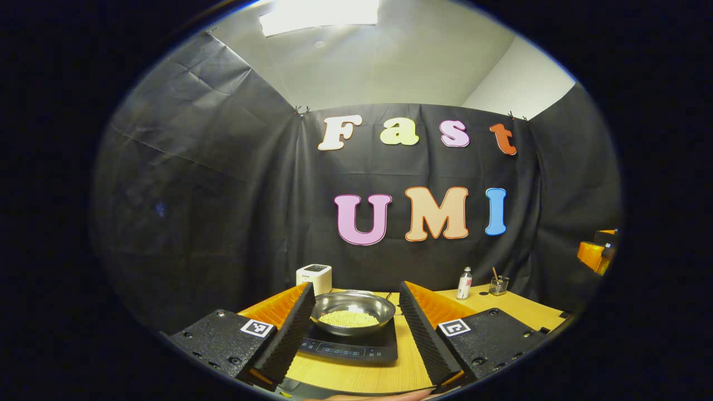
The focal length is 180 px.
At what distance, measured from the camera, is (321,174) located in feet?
3.479

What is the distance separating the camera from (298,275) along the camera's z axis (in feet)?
2.278

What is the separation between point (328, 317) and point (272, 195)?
2.594ft

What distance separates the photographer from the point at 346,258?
936 millimetres

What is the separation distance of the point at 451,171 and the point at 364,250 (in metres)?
0.684

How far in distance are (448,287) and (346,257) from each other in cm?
60.3

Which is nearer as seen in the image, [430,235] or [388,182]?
[430,235]

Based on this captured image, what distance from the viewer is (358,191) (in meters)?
0.994

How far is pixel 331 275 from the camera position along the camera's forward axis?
2.768 ft

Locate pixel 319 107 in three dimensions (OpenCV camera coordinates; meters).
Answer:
(-0.360, -1.064, 1.480)

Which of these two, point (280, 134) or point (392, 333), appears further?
point (280, 134)

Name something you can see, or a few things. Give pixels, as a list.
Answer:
- black induction cooktop [351,349]

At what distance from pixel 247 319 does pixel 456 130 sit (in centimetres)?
123.3

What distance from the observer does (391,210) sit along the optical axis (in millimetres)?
926

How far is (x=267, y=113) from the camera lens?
2.974 feet

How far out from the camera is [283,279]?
88.0 cm

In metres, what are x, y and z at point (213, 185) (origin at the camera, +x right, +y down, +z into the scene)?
(-0.598, -0.088, 0.565)

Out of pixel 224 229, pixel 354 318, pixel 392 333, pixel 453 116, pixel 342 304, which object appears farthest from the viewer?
pixel 453 116
